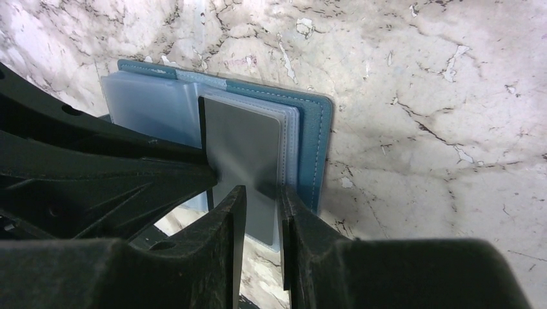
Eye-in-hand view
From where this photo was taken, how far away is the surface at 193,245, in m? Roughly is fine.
0.07 m
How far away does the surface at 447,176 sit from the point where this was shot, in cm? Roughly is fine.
11 cm
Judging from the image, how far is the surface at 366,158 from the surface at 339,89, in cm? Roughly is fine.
3 cm
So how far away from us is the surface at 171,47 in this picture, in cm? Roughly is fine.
17 cm
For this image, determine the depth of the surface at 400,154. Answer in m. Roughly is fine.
0.12 m
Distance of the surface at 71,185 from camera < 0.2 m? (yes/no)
yes
